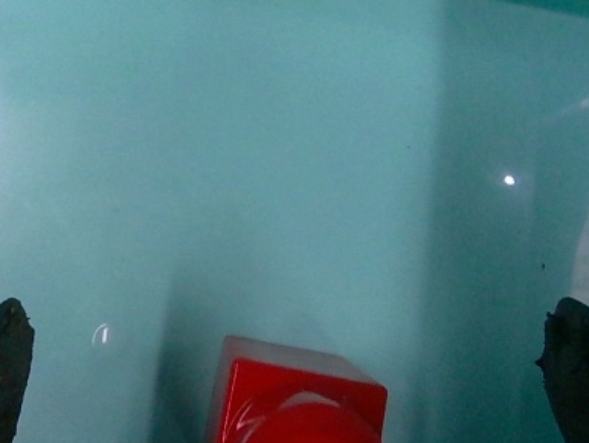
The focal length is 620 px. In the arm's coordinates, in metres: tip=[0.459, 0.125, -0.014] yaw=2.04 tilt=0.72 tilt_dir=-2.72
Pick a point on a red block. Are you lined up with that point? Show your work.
Red block: pixel (301, 439)
Going straight down, the gripper lands at: (252, 295)
Error right in the picture ≈ 0.004 m
Error up in the picture ≈ -0.021 m
Picture right, in the arm's axes = (cos(yaw), sin(yaw)) = (cos(2.04), sin(2.04)) = (-0.452, 0.892)
Picture up, in the arm's axes = (-sin(yaw), cos(yaw)) = (-0.892, -0.452)
Move = error right × picture right + error up × picture up = 0.004 × (-0.452, 0.892) + (-0.021) × (-0.892, -0.452) = (0.017, 0.013) m
Target = tip + move = (0.459, 0.125) + (0.017, 0.013) = (0.476, 0.138) m
Length of the move = √(0.017² + 0.013²) = 0.021 m
Lined up (within 0.02 m)? 0.021 ≥ 0.02, so no
